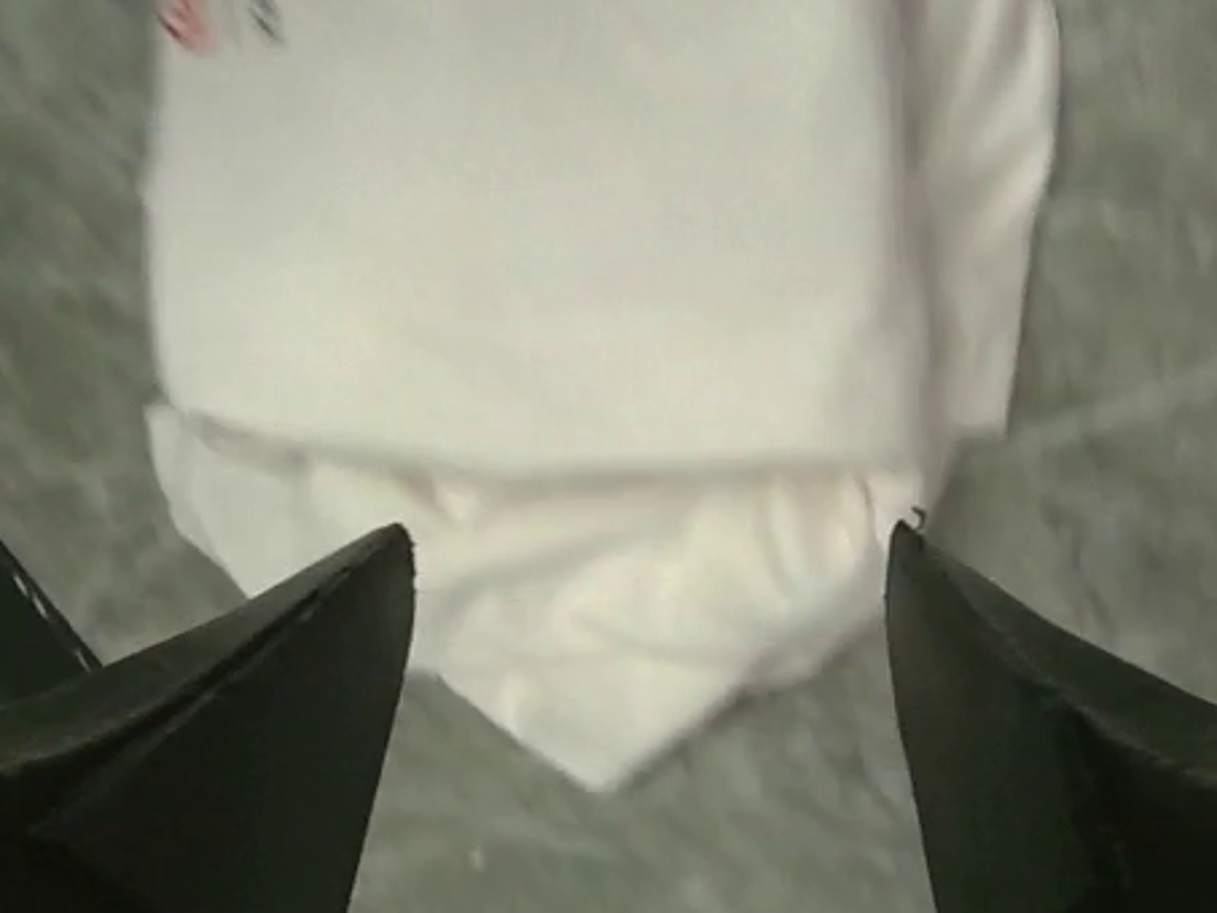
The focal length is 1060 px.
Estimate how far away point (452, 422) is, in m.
0.290
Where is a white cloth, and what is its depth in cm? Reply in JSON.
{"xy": [603, 130], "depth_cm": 27.2}
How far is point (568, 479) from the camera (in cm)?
28.9
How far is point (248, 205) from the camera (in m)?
0.316
